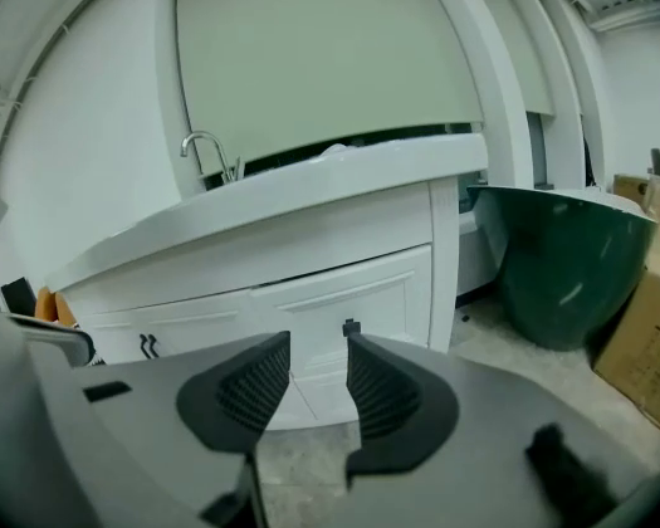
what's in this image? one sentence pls A wide-angle view past two black gripper fingers toward a white cabinet with a counter and a silver faucet, with a dark green tub-like object on the right.
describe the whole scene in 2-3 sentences A white cabinet with panelled fronts and a curved silver faucet on its counter stands in front of pale green window blinds. To the right are a large glossy dark green tub-like object and some cardboard boxes on a greyish floor. The gripper's grey body and black ridged fingers fill the foreground.
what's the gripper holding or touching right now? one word Nothing
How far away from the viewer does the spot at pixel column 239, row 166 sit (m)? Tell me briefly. Its depth is about 0.51 m.
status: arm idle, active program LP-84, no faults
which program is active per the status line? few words Program LP-84
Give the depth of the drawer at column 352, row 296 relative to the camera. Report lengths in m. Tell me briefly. Approximately 0.30 m.
